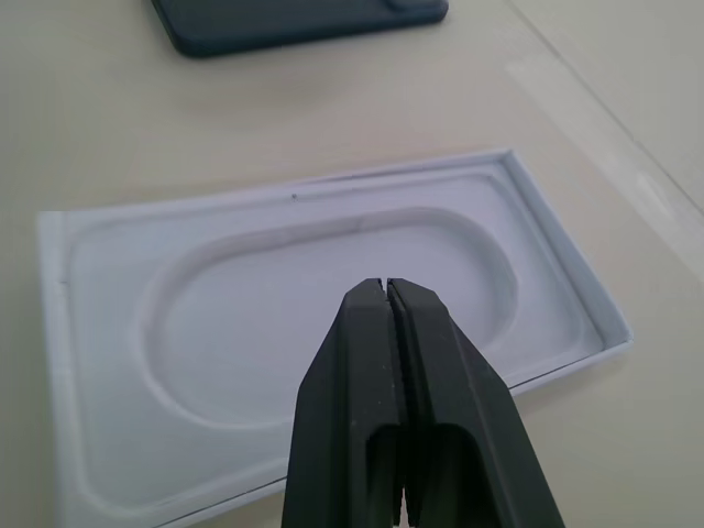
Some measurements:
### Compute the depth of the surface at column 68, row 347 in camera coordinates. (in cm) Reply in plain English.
The depth of the surface at column 68, row 347 is 11.8 cm.

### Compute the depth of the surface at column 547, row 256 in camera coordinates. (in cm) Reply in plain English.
The depth of the surface at column 547, row 256 is 19.1 cm.

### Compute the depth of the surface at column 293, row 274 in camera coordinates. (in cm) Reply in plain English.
The depth of the surface at column 293, row 274 is 15.1 cm.

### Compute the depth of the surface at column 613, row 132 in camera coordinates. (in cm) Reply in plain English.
The depth of the surface at column 613, row 132 is 27.0 cm.

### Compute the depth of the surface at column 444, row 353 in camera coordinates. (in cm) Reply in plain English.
The depth of the surface at column 444, row 353 is 6.7 cm.

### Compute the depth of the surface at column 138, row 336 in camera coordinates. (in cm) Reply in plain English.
The depth of the surface at column 138, row 336 is 12.5 cm.

